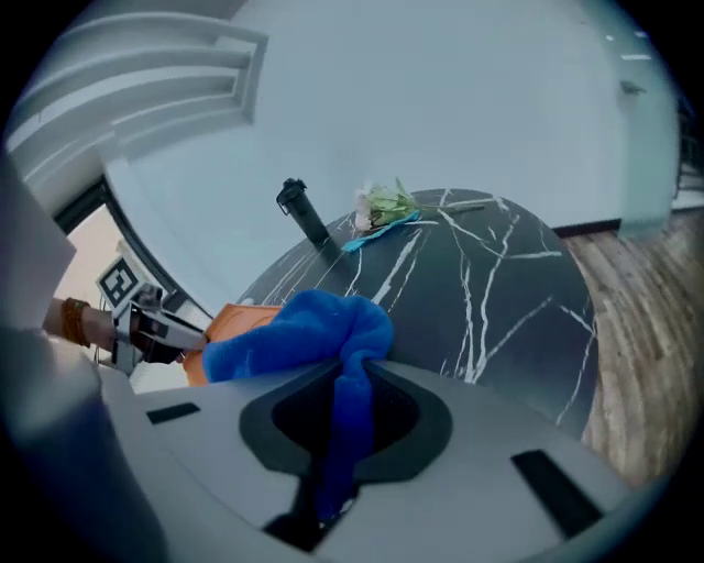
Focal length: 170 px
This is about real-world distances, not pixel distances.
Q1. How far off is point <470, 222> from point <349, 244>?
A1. 9.2 in.

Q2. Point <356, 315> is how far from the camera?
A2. 4.6 in.

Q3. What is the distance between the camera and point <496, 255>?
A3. 6.2 in.

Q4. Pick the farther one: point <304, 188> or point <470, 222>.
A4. Point <304, 188>.

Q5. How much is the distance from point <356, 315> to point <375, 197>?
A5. 12.2 in.

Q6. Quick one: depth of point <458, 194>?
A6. 12.6 in.

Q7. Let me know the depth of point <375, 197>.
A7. 13.5 in.

